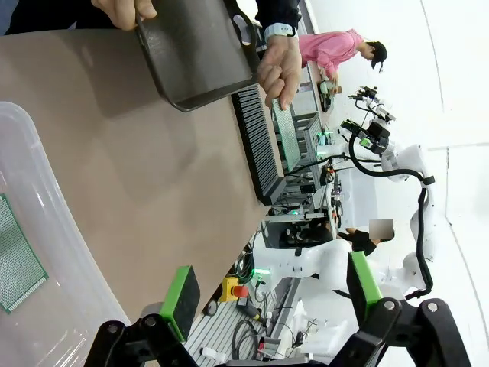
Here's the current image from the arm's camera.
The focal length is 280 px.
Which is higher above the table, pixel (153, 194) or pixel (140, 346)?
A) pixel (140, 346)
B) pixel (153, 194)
A
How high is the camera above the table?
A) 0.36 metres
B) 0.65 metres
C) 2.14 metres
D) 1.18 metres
A
